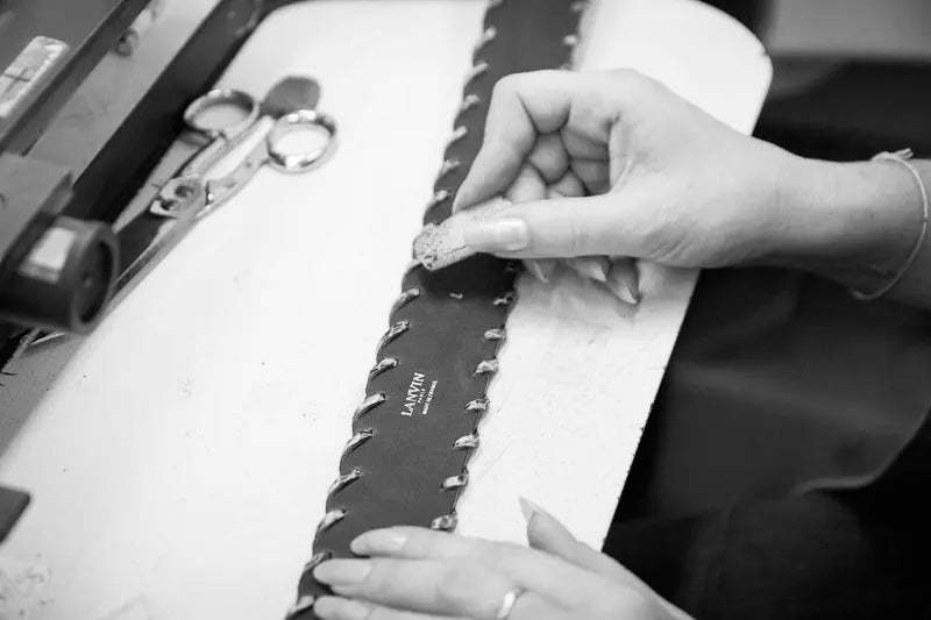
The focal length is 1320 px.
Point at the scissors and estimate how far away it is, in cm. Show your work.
Location: (214, 191)
Edges: (33, 342), (314, 100)
Apparent size = sqrt((314 - 33)**2 + (342 - 100)**2) = 371 px
Actual size ~ 17.5 cm
Distance = focal length * actual size / apparent size = 1320 * 17.5 / 371 = 62.3 cm
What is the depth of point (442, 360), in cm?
56.4
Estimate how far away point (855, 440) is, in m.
0.613
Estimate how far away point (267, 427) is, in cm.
55.8
